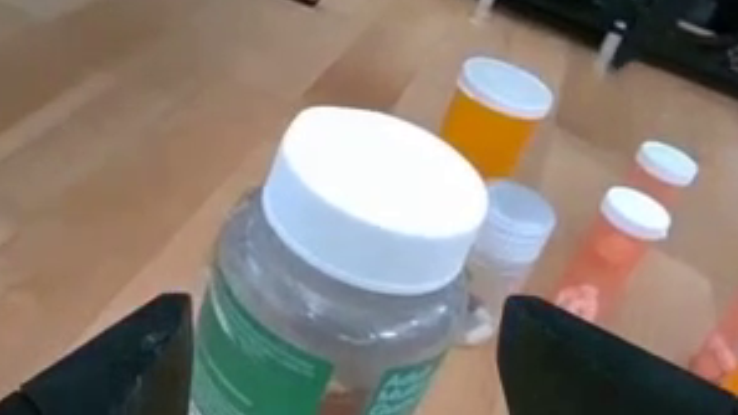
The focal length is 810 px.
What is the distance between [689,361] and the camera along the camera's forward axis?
1.193 feet

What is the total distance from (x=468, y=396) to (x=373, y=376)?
4.79 inches

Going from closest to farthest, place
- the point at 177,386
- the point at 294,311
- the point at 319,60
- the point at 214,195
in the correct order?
the point at 177,386
the point at 294,311
the point at 214,195
the point at 319,60

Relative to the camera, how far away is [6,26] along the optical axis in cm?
39.5

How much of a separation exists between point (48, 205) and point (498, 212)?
0.557ft

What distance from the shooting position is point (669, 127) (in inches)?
22.40

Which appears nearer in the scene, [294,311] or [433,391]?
[294,311]

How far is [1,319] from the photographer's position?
251mm

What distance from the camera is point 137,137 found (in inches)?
14.08

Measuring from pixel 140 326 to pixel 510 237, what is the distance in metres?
0.215

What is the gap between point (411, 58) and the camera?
0.527 metres

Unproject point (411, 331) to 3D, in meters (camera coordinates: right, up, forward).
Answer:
(0.009, -0.028, 0.185)

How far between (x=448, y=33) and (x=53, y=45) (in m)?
0.290

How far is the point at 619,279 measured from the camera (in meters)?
0.346

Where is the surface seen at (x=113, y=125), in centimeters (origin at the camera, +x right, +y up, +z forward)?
(-11.7, 3.8, 35.8)

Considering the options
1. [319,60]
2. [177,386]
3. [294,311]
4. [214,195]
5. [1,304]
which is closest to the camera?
[177,386]

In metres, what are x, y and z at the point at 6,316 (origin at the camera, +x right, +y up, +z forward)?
(-0.119, -0.036, 0.252)

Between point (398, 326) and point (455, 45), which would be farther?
point (455, 45)

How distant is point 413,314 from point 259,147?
0.216 m

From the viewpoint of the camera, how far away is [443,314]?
0.191 m

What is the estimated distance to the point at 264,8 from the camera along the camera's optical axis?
51.5 centimetres

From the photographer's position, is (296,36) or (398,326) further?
(296,36)

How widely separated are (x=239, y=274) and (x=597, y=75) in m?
0.477
